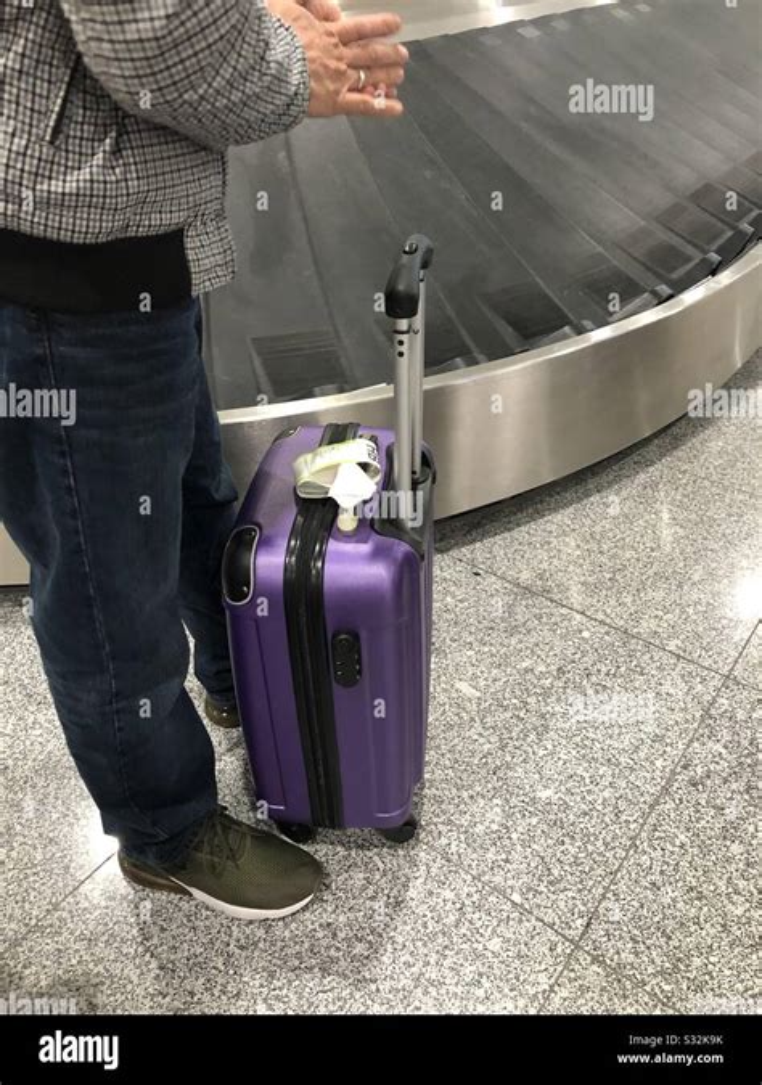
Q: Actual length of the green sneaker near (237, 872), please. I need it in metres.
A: 0.28 metres
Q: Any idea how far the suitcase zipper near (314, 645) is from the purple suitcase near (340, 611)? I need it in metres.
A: 0.07 metres
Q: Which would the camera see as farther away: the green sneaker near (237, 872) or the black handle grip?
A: the green sneaker
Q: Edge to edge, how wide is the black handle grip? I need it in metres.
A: 0.04 metres
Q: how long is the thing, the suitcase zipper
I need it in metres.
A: 0.52 metres
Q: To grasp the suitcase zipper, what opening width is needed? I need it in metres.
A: 0.05 metres
